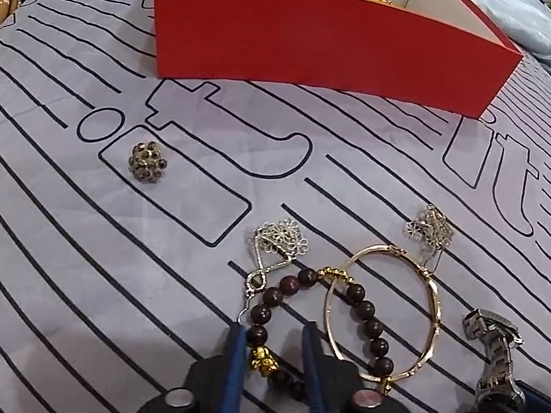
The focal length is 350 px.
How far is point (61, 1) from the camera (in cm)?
21.7
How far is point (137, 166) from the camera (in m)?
0.144
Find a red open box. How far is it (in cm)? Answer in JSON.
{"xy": [318, 38], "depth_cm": 16.3}
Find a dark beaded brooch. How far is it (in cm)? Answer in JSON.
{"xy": [148, 162], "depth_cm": 14.3}
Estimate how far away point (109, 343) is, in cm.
11.7
